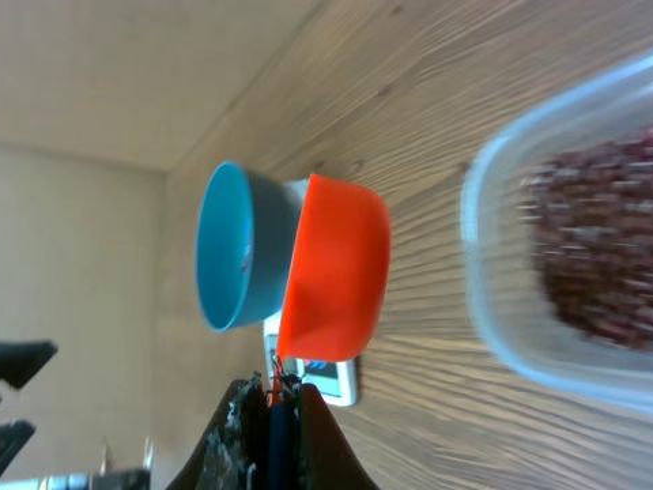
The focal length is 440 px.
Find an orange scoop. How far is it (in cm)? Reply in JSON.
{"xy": [340, 259], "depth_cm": 13.0}
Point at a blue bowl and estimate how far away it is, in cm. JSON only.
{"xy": [256, 245], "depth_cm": 36.4}
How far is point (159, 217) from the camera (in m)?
1.17
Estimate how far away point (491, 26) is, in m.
0.30
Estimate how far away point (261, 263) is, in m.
0.37
